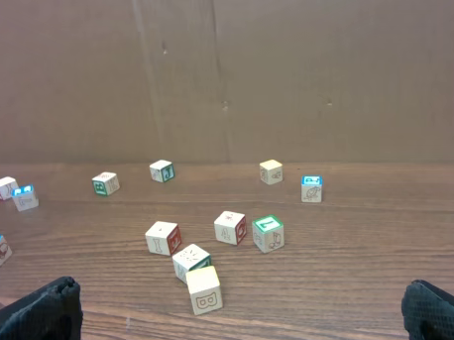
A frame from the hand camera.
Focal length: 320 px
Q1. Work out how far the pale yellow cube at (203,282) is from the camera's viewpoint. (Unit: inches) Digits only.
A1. 12.3

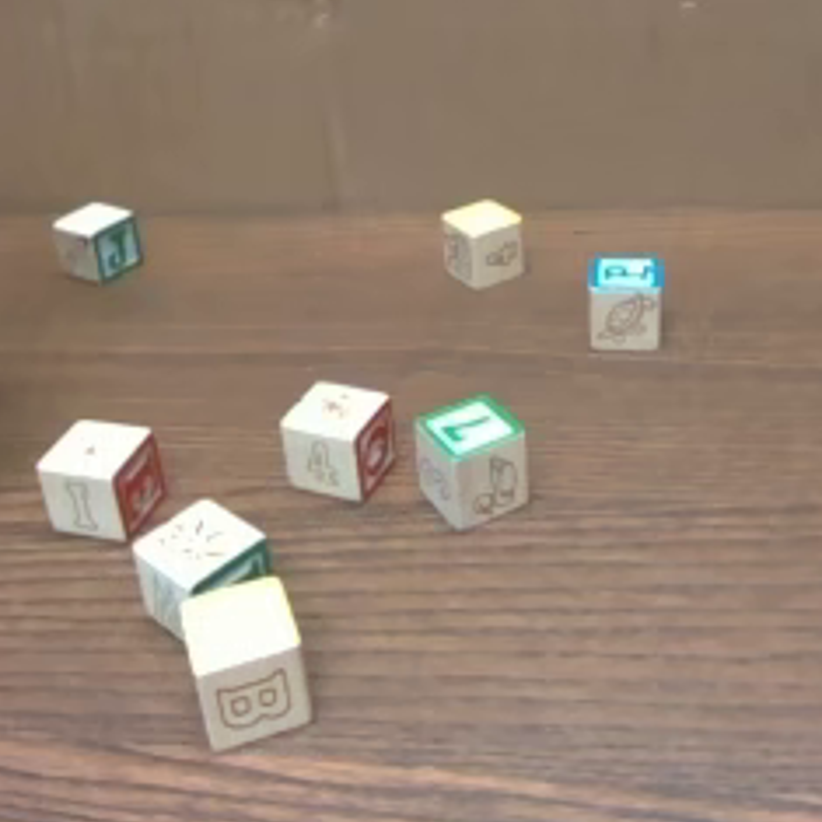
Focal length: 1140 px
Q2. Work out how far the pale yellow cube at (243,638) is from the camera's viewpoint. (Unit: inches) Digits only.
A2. 12.2

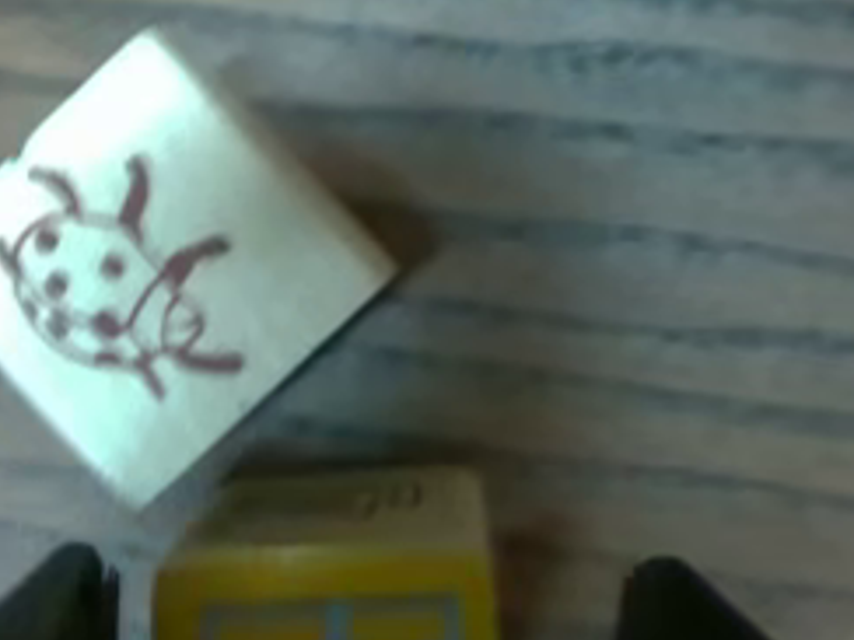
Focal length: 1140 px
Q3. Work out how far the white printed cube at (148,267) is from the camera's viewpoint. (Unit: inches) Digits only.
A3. 3.8

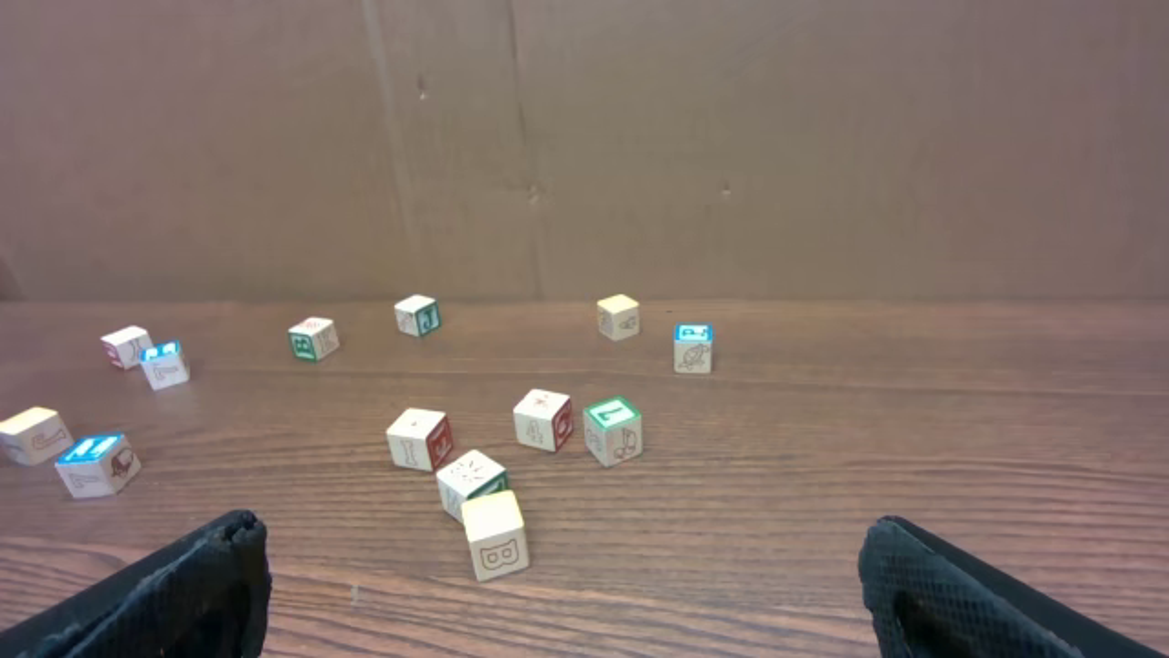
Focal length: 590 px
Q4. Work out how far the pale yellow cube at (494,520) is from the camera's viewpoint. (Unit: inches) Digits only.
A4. 12.3

